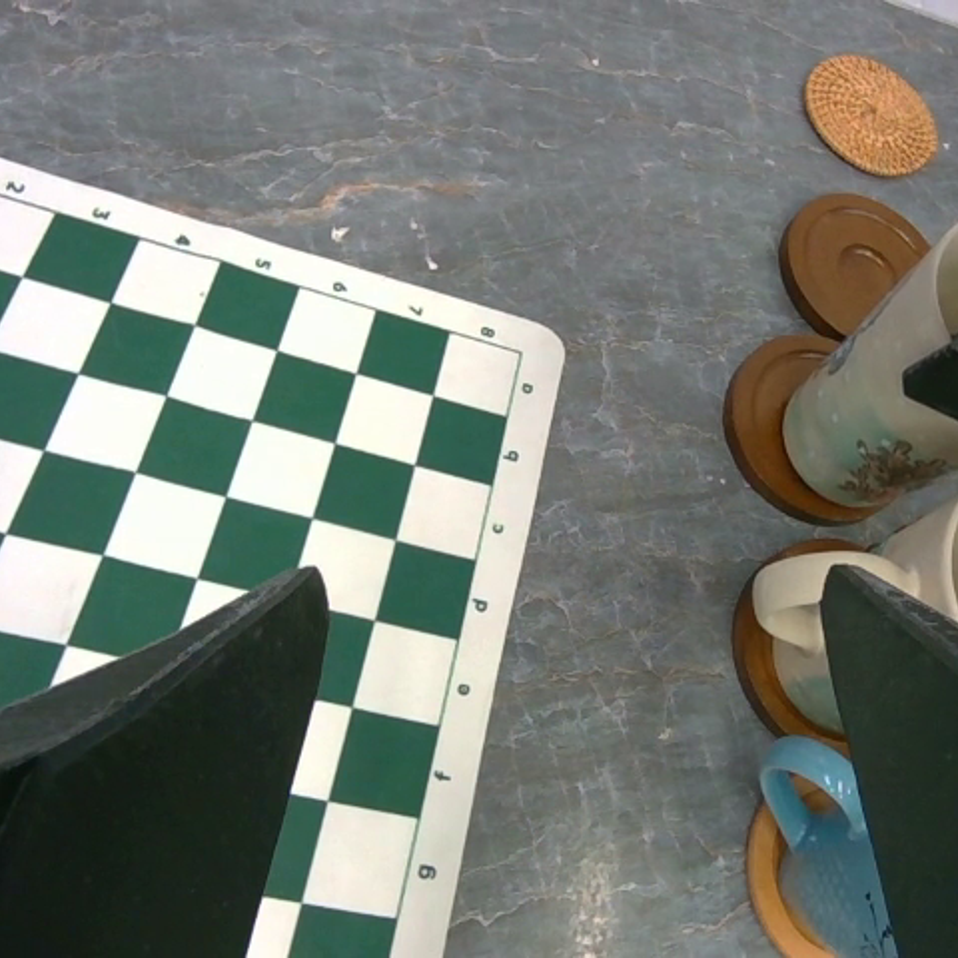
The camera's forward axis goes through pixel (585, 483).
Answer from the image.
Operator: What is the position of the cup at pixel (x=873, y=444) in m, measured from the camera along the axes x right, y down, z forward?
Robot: (0.130, -0.018, 0.391)
